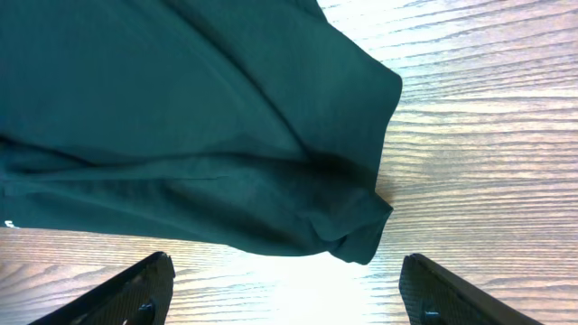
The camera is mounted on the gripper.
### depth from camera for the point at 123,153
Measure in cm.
Roughly 30.3 cm from the viewpoint.

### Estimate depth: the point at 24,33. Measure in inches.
That's 11.5 in.

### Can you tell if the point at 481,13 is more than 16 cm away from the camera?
Yes.

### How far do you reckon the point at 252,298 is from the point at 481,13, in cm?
It comes to 33.4 cm.

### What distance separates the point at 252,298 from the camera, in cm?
It's roughly 31.4 cm from the lens.

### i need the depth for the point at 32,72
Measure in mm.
301 mm, roughly.

